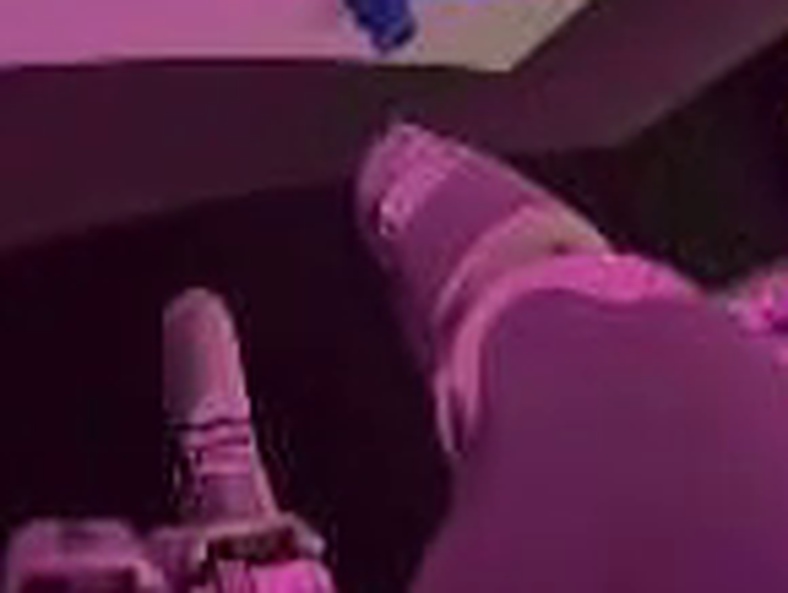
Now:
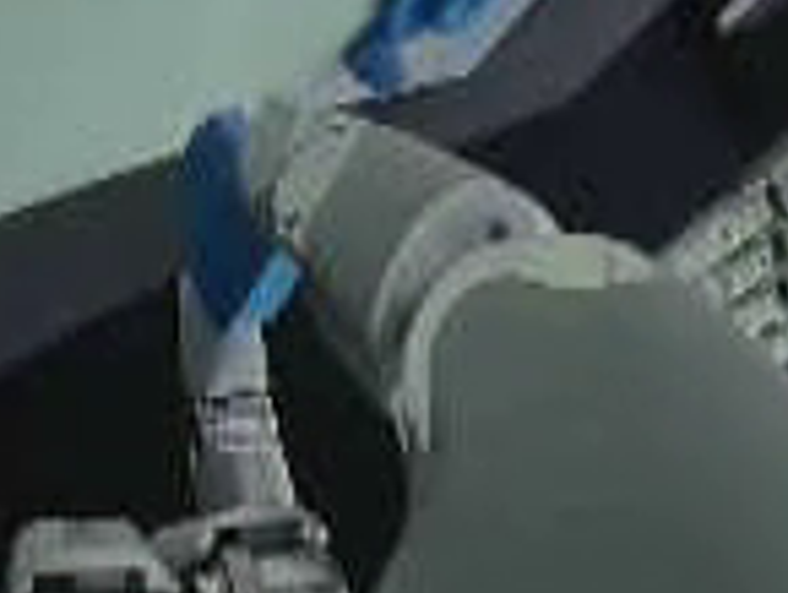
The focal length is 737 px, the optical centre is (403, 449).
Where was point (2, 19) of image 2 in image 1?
out of view
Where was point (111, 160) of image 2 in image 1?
[38, 44]
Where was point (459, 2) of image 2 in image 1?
out of view
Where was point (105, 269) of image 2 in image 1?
[51, 182]
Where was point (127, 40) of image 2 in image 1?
out of view
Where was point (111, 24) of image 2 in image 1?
out of view
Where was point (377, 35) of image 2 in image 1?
out of view
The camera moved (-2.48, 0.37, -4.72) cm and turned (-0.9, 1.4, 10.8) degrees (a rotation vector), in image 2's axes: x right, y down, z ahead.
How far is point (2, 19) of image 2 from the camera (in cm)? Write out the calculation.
In image 1: out of view, so can't triangulate
Estimated depth ≈ 13.0 cm
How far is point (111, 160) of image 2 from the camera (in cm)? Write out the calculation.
In image 1: (38, 44)
Lens distortion: too large to triangulate
Estimated depth ≈ 21.6 cm
